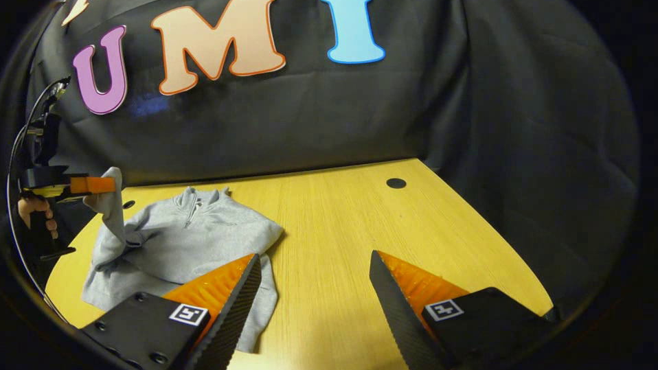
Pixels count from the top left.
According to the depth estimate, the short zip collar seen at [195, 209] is 513 millimeters from the camera.
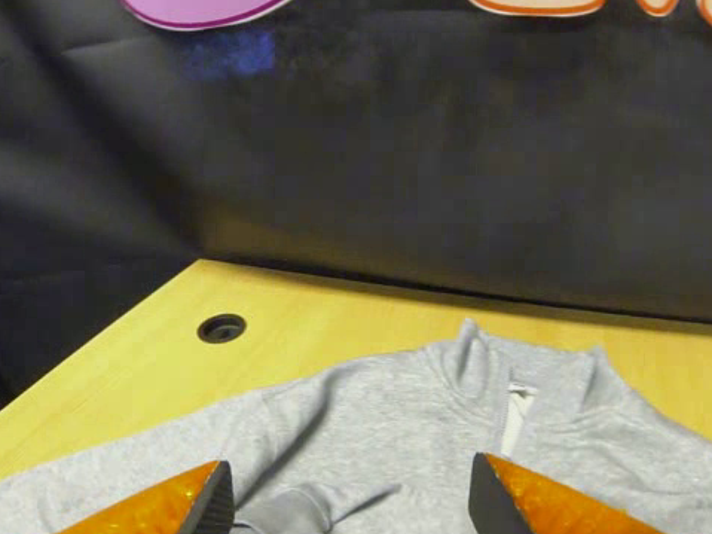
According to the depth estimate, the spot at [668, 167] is 369 millimeters from the camera.
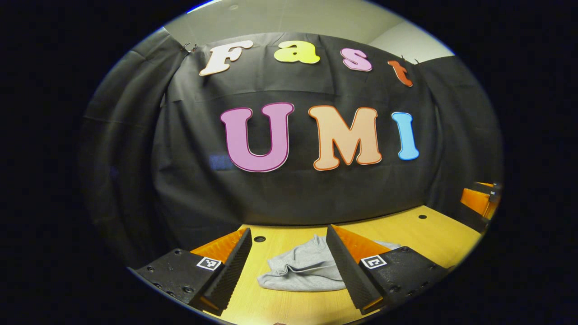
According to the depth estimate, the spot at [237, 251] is 84 millimeters from the camera.
